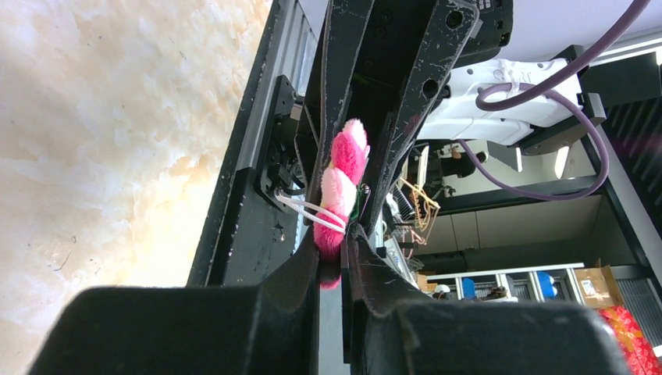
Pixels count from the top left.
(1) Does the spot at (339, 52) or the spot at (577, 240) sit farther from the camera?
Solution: The spot at (577, 240), by depth.
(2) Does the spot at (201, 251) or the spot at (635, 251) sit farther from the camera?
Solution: The spot at (635, 251), by depth.
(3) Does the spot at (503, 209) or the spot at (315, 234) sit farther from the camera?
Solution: The spot at (503, 209), by depth.
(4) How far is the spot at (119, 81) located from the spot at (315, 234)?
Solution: Looks like 0.21 m.
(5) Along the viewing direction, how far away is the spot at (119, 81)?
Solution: 0.24 m from the camera.
